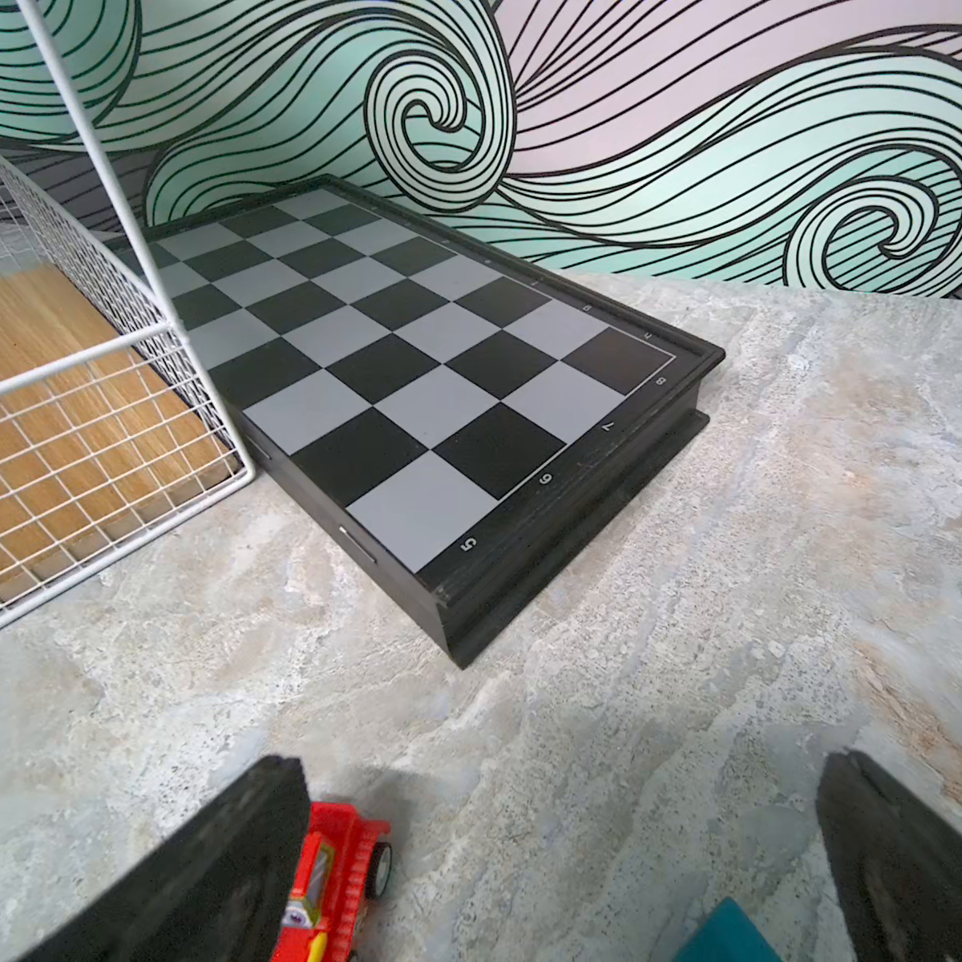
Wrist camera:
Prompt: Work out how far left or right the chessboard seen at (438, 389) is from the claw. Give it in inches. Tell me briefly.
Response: Something like 2.1 in to the left.

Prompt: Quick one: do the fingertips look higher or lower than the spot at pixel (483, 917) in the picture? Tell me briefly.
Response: In the picture, the fingertips appear higher than the spot at pixel (483, 917).

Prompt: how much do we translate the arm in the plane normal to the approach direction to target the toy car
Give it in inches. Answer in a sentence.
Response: Move 2.2 in to the left and 2.6 in down to align with the toy car.

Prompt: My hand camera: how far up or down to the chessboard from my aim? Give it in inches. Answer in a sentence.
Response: Offset is 0.3 in up.

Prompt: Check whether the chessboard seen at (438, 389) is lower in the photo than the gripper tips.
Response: No.

